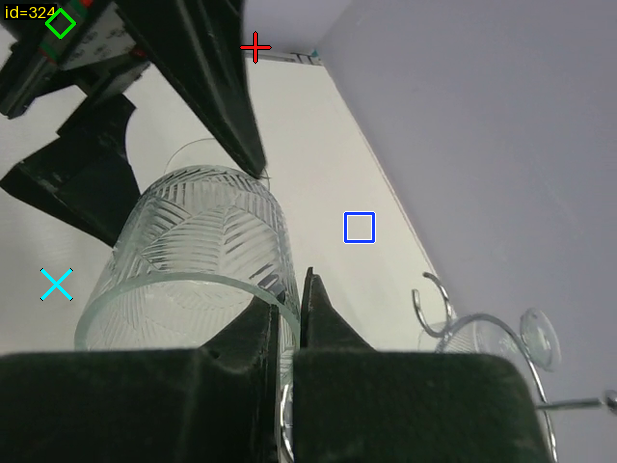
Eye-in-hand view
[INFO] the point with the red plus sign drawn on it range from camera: 27.1 inches.
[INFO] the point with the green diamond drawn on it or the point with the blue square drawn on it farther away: The point with the blue square drawn on it.
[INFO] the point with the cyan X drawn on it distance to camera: 13.3 inches.
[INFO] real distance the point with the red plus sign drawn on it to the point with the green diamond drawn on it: 24.1 inches.
